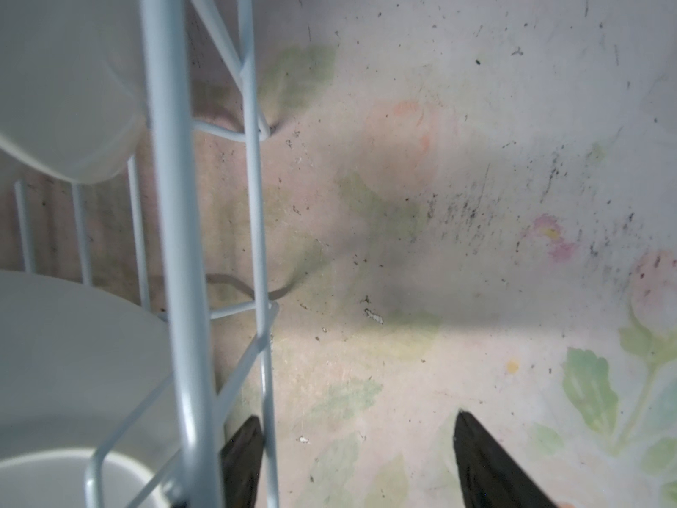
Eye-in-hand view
In the actual world, the spot at (55, 315) is how far from the spot at (545, 373)? Roughly is fine. Reply in plain English.
roughly 0.22 meters

Which sits closer to the camera, the spot at (55, 315) or the spot at (572, 436), in this frame? Reply in plain English.
The spot at (55, 315), by the look of it.

If I'm looking through this camera, how far away is the spot at (430, 485)? Roughly is fine. Reply in plain English.
Estimated at 0.16 meters.

